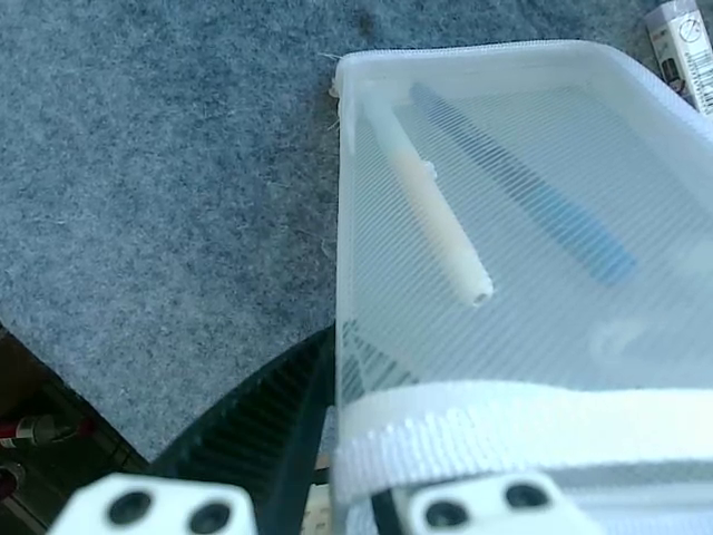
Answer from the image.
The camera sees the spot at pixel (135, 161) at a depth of 0.244 meters.
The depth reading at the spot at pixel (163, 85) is 0.238 meters.
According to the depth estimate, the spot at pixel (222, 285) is 0.252 meters from the camera.
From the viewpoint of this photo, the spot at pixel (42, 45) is 0.237 meters away.
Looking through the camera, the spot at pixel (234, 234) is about 0.248 meters away.
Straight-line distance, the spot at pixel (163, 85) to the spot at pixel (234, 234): 0.077 meters.
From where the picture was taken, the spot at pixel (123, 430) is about 0.262 meters away.
